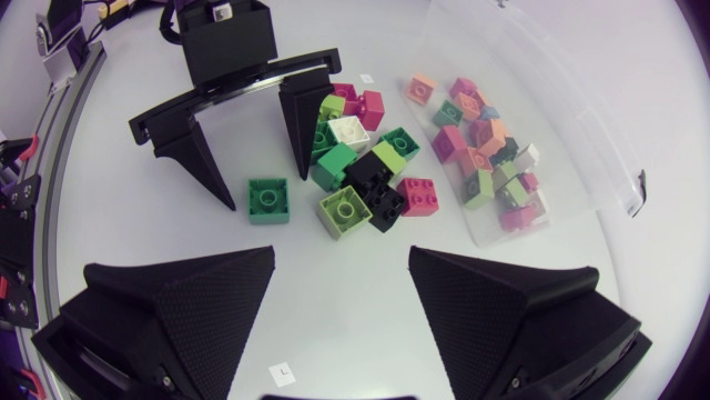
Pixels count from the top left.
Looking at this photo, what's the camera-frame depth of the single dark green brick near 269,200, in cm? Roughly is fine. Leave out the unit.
20
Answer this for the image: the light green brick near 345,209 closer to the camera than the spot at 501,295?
no
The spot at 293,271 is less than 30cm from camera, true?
yes
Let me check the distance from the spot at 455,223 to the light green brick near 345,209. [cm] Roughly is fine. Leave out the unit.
12
